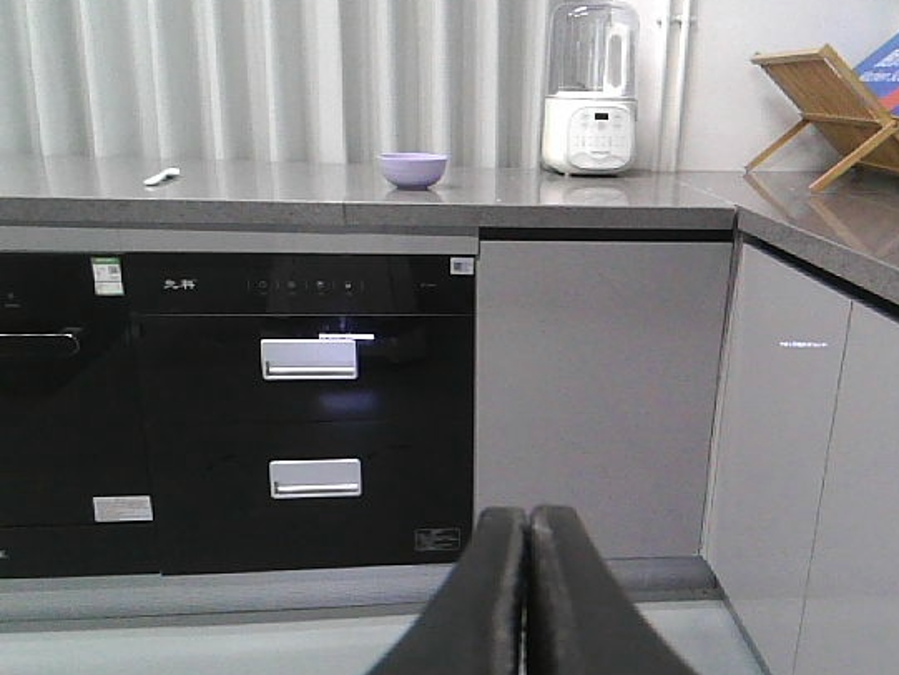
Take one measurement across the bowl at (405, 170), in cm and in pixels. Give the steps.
Real size ≈ 11.7 cm
Opposite edges: (381, 170), (444, 170)
Apparent size = 444 - 381 = 63 px
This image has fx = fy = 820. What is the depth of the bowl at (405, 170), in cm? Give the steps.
Depth = focal length * real size / apparent size = 820 * 11.7 / 63 = 152.3 cm
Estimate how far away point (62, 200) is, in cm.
134.3
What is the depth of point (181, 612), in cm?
164.0
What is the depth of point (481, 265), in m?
1.462
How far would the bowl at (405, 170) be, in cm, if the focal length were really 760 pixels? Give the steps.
Depth = focal length * real size / apparent size = 760 * 11.7 / 63 = 141.1 cm
